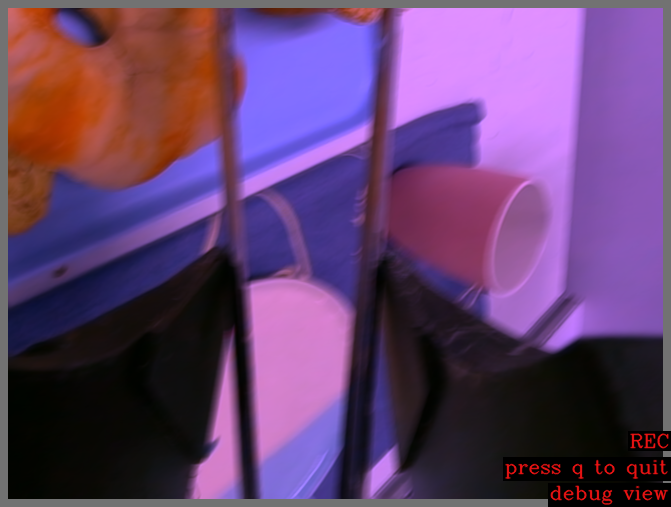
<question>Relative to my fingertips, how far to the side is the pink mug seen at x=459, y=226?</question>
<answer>Right by 9.4cm</answer>
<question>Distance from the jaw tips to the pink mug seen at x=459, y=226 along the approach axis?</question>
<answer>11.1cm</answer>
